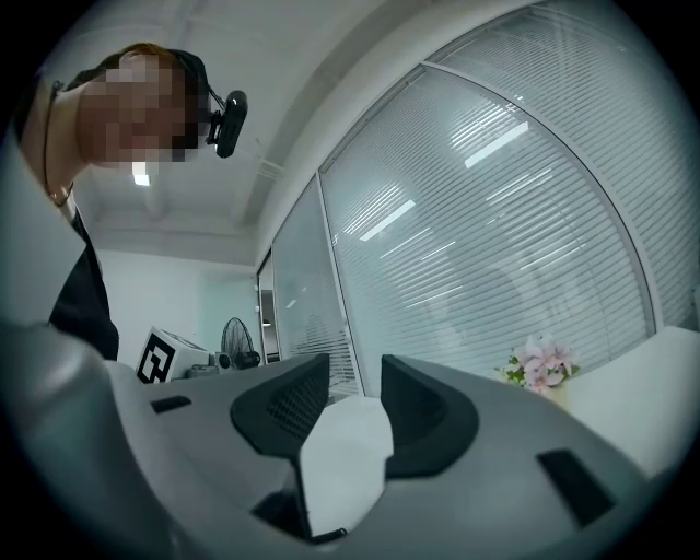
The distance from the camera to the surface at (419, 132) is 23.0 inches.
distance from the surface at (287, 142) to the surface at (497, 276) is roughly 99.0 inches
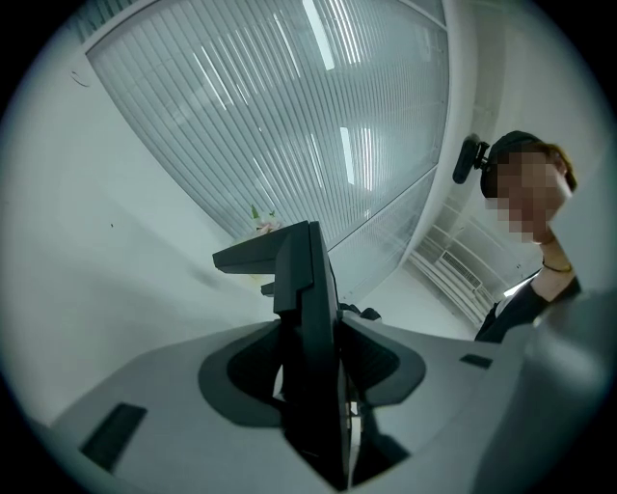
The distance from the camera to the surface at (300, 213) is 22.3 inches.
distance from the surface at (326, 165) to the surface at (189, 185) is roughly 17.3 inches
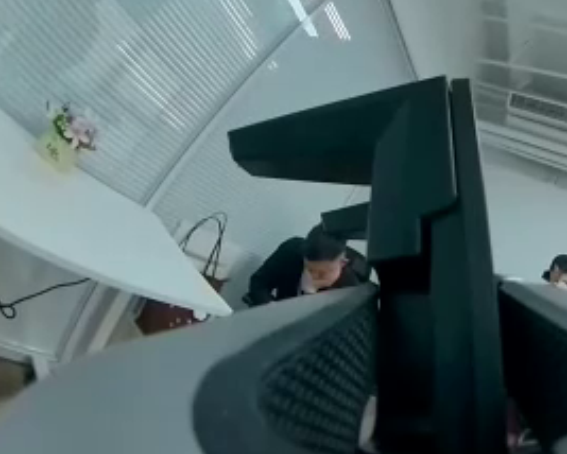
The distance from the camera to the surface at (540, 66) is 77.1 inches.
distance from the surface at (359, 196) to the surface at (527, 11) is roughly 79.0 inches
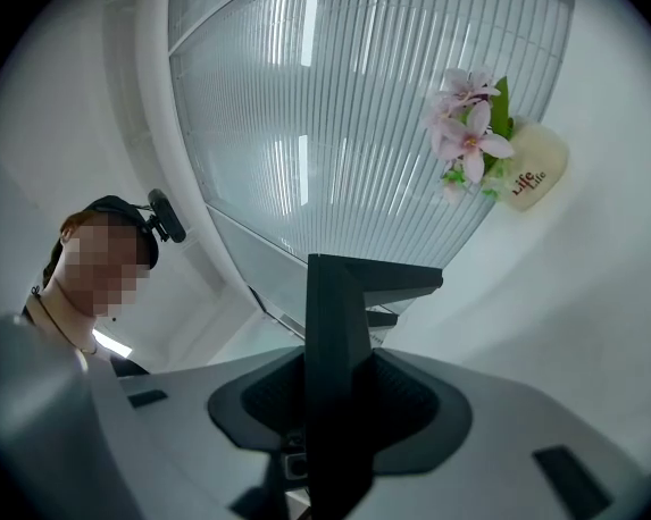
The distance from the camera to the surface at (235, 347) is 95.8 inches.
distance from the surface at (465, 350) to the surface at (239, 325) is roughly 124.9 inches
